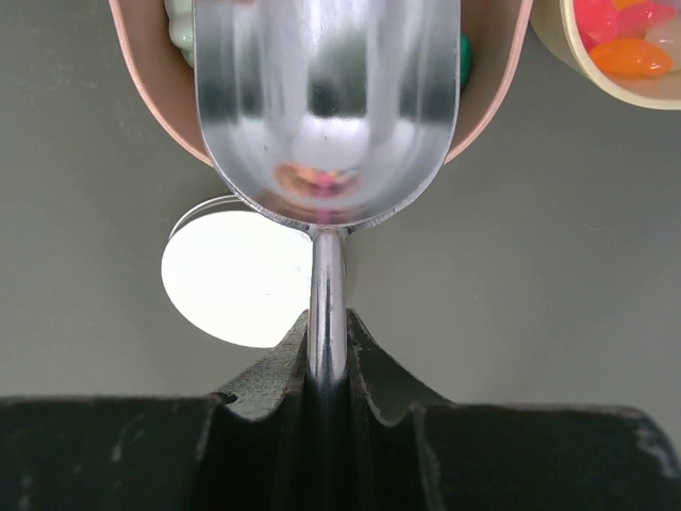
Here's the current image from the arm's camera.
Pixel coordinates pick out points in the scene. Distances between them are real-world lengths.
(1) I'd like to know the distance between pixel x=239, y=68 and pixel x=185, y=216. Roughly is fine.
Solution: roughly 0.11 metres
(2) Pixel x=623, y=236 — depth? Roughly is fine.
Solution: roughly 0.19 metres
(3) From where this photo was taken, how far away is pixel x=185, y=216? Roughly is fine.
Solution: roughly 0.19 metres
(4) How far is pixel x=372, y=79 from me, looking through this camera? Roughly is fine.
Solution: roughly 0.09 metres
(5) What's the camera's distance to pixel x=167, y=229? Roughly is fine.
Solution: roughly 0.19 metres
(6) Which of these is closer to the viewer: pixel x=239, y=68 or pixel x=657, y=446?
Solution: pixel x=657, y=446
